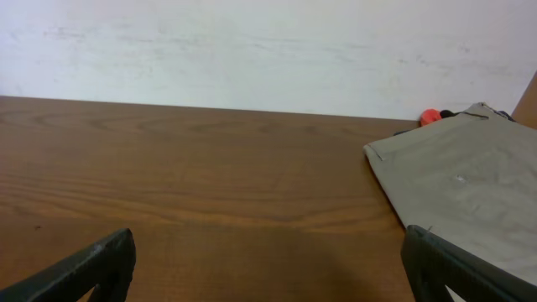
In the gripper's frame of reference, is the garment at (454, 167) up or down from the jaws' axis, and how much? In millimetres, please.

down: 123

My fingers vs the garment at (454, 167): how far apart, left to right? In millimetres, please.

right: 283

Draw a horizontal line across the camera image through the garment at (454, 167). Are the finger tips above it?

no

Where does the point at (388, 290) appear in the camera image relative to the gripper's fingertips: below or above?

below

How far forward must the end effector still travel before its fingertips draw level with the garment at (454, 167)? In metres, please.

0.291

